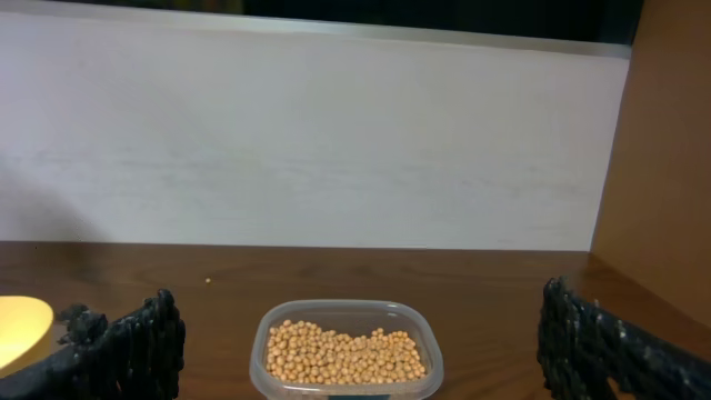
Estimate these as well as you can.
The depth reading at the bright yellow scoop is 0.31 m.
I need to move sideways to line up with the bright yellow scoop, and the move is 0.29 m left.
